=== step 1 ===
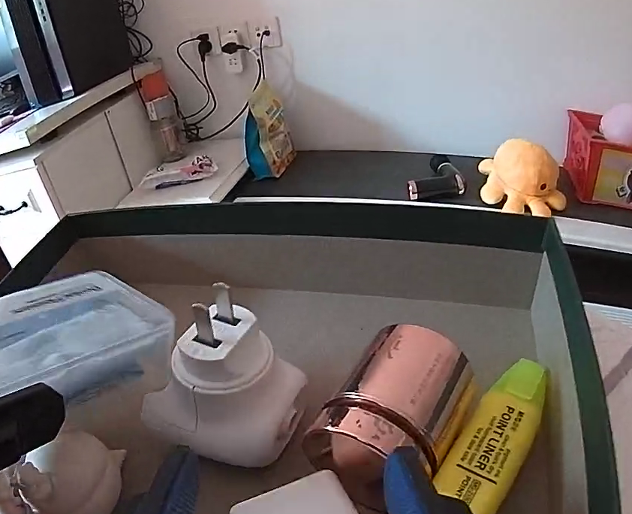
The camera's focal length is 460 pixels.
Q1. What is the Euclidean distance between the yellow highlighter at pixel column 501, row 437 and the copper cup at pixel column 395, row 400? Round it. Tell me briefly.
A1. 4 centimeters

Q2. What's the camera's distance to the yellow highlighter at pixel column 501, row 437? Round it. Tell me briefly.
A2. 14 centimeters or so.

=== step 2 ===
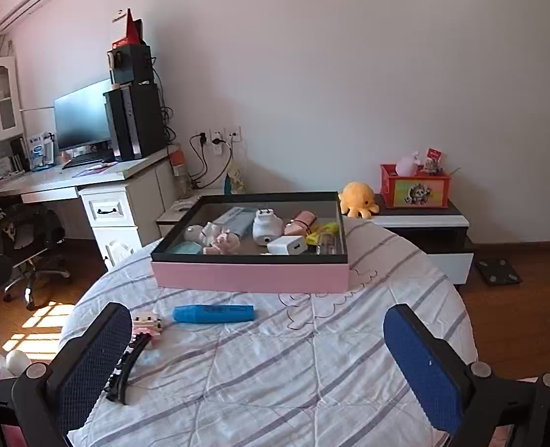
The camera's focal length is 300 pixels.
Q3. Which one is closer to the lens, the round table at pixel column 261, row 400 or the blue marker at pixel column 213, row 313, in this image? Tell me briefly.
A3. The closer one is the round table.

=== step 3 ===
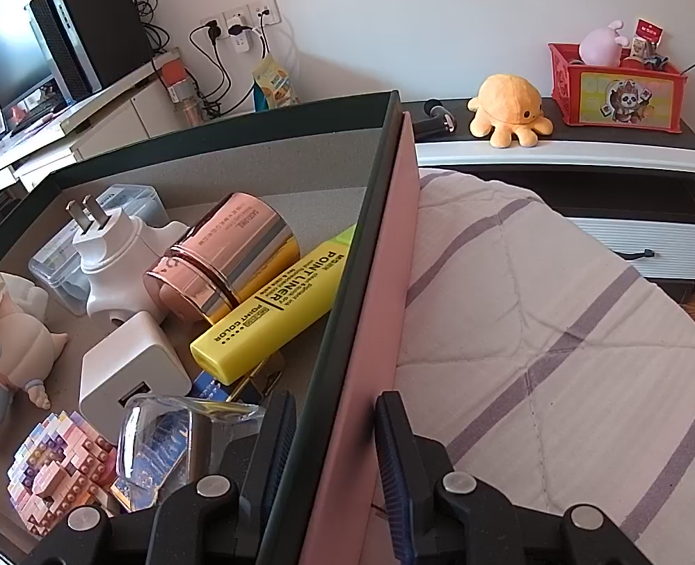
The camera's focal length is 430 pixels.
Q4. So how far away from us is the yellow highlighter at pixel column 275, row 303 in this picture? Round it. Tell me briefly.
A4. I'd say 15 centimeters.

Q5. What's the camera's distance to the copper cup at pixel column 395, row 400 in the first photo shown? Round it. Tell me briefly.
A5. Somewhere near 14 centimeters.

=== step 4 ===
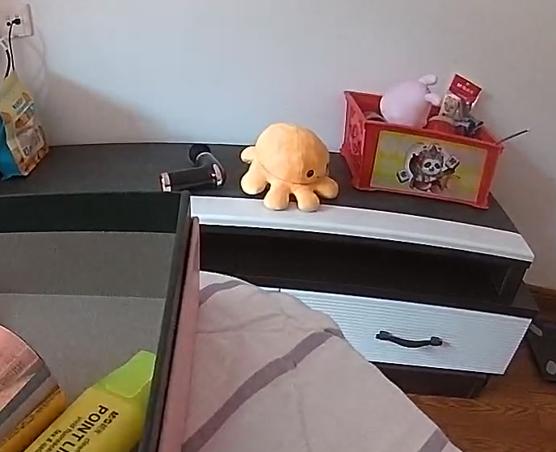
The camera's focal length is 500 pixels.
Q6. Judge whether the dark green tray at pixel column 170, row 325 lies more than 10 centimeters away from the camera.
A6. yes

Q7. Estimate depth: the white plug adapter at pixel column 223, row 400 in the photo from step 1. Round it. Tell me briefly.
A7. 15 centimeters from the camera.

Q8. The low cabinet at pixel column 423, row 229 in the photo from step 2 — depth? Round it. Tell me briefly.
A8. Roughly 120 centimeters from the viewpoint.

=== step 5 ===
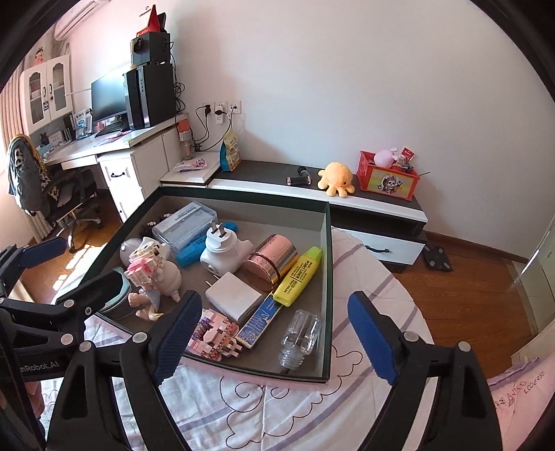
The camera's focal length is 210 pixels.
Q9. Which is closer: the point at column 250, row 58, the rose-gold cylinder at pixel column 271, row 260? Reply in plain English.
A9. The rose-gold cylinder at pixel column 271, row 260, by the look of it.

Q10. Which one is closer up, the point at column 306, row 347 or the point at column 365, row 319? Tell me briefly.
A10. That would be the point at column 365, row 319.

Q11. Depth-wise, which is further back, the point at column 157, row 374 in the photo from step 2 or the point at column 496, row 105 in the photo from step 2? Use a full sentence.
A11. The more distant is the point at column 496, row 105 in the photo from step 2.

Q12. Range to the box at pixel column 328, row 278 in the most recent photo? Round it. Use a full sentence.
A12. The box at pixel column 328, row 278 in the most recent photo sits about 21 centimeters away.

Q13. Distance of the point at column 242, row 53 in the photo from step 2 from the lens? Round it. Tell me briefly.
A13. Close to 136 centimeters.

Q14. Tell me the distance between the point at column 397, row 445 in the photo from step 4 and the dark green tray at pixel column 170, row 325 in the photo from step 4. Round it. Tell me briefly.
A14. That's roughly 10 centimeters.

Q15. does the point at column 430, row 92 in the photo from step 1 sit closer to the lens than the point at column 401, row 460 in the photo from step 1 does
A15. no

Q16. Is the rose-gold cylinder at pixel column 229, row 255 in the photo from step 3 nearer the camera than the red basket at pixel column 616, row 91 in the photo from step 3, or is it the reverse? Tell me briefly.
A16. The rose-gold cylinder is the nearer one.

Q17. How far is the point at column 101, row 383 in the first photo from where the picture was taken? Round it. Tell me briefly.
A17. Looks like 14 centimeters.

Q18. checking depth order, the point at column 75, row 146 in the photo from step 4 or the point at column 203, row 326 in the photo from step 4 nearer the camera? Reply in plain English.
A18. The point at column 203, row 326 in the photo from step 4.

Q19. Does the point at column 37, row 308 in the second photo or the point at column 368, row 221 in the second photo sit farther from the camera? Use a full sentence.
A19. The point at column 37, row 308 in the second photo is further away.

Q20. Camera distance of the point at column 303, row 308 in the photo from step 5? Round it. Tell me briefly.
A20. It's about 22 centimeters away.

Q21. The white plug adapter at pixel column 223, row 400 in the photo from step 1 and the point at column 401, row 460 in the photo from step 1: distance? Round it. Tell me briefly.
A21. Roughly 7 centimeters.

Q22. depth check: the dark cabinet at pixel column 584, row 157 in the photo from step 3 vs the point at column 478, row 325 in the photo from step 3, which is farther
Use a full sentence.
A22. The dark cabinet at pixel column 584, row 157 in the photo from step 3, it's more distant.

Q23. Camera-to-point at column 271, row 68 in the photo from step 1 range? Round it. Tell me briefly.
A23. I'd estimate 117 centimeters.

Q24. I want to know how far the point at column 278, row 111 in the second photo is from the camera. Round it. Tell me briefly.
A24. Depth: 147 centimeters.

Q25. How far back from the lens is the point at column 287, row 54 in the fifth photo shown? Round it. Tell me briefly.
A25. It's roughly 83 centimeters from the lens.

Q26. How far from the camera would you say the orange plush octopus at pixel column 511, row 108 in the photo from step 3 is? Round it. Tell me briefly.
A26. I'd estimate 82 centimeters.

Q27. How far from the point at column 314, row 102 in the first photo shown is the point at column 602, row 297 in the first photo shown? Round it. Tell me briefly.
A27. Best guess: 85 centimeters.

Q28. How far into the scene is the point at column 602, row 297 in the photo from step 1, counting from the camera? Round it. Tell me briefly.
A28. That's 87 centimeters.

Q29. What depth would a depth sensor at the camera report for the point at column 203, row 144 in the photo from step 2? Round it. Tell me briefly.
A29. Maybe 158 centimeters.

